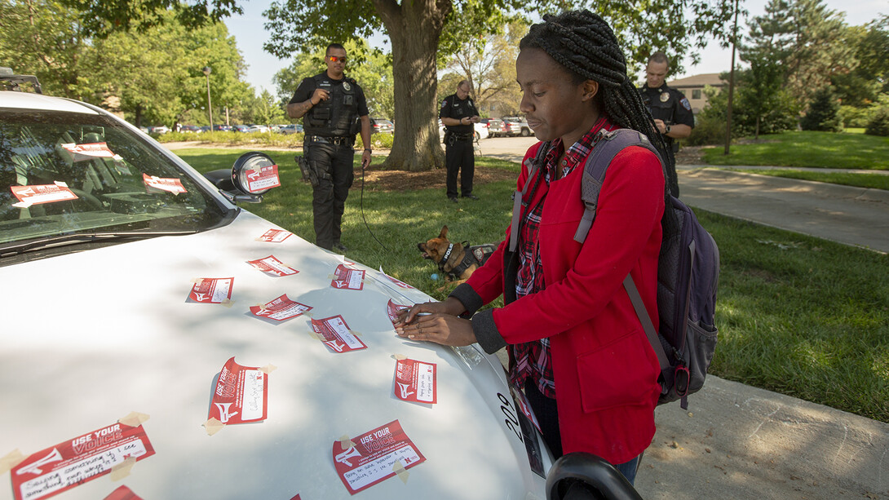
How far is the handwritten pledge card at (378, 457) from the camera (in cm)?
116.7
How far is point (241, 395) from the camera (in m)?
1.26
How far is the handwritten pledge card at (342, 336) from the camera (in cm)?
160.2
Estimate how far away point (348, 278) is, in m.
2.06
